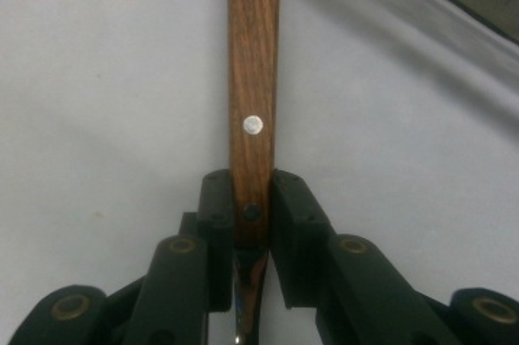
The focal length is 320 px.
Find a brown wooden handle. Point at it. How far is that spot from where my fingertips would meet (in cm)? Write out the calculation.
Where the fingertips would meet: pixel (247, 191), depth ≈ 11.2 cm
Brown wooden handle: pixel (258, 152), depth ≈ 8.2 cm
Forward = object depth - fingertip depth = 8.2 - 11.2 = -3.0 cm
Right of the fingertips ≈ 0.1 cm
Down from the fingertips ≈ -1.2 cm
Total distance = √(forward² + right² + down²) = √((-3.0)² + 0.1² + (-1.2)²) = 3.2 cm
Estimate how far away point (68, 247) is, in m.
0.117
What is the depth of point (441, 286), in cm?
11.2
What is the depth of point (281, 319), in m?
0.113
